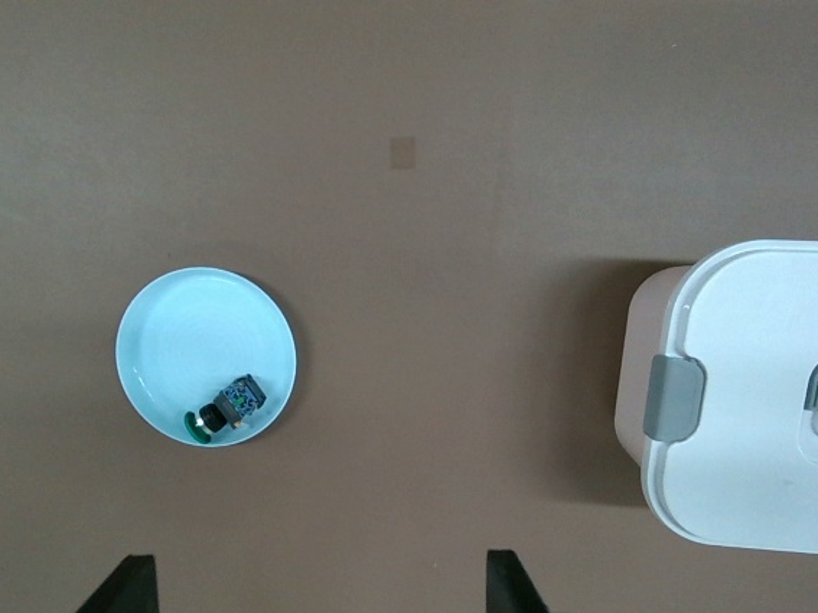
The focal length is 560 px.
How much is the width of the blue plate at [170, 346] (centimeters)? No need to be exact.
Roughly 19 cm
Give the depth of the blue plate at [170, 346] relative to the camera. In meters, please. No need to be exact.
Roughly 0.58 m
